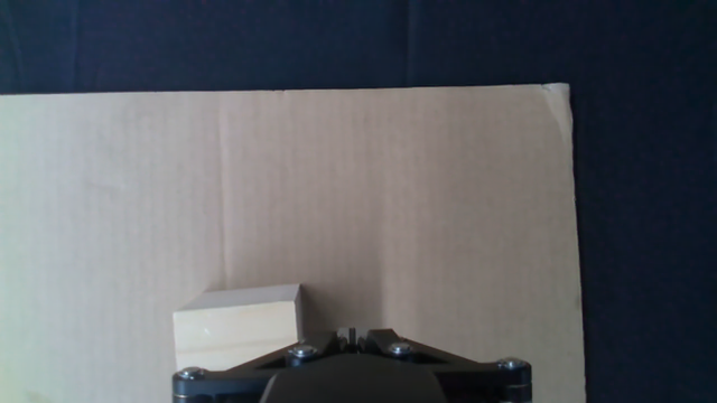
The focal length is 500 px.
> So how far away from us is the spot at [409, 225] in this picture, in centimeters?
Close to 32.2 centimeters.
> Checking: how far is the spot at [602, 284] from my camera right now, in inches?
Somewhere near 13.2 inches.
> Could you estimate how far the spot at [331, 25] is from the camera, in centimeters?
I'd estimate 32.6 centimeters.
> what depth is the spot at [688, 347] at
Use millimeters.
Depth: 339 millimeters.
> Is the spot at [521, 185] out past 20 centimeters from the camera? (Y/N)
Y
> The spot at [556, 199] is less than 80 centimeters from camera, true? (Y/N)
Y
